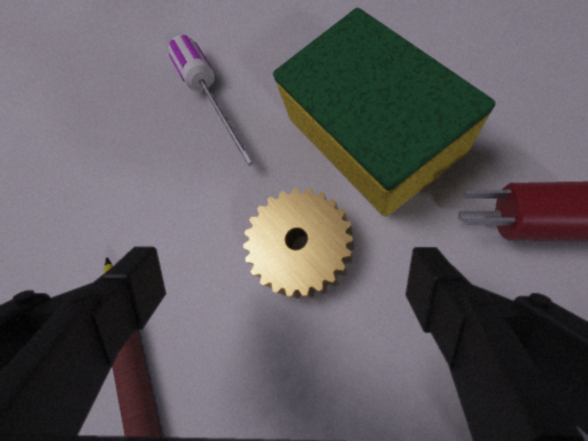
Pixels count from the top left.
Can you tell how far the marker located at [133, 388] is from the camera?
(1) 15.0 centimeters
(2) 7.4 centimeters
(1) 15.0 centimeters
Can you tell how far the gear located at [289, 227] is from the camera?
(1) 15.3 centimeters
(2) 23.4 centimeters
(1) 15.3 centimeters
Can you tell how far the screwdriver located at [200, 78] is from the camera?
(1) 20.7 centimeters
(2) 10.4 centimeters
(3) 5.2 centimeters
(1) 20.7 centimeters
